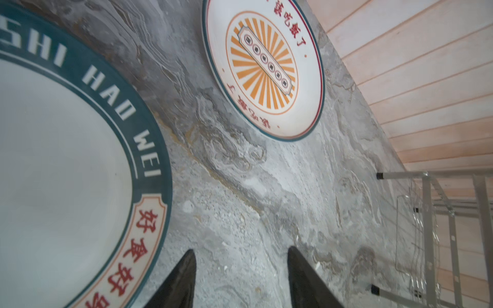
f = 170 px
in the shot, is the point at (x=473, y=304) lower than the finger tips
Yes
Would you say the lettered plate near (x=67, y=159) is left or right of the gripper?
Left
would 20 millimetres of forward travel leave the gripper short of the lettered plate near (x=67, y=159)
Yes
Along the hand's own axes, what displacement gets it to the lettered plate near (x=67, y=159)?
110 millimetres to the left, 38 millimetres up, 39 millimetres forward
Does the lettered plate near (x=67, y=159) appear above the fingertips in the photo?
Yes
